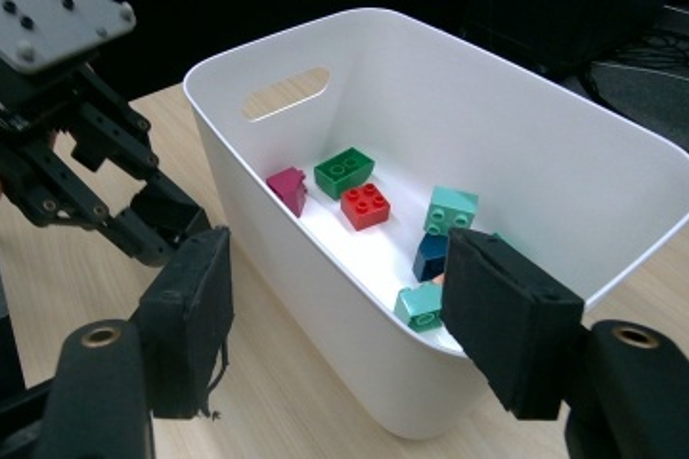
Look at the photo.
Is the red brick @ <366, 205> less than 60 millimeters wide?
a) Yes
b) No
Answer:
a
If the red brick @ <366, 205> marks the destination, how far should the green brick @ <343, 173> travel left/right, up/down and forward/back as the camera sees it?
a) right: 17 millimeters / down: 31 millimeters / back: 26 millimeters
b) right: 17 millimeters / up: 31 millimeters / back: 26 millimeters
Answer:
a
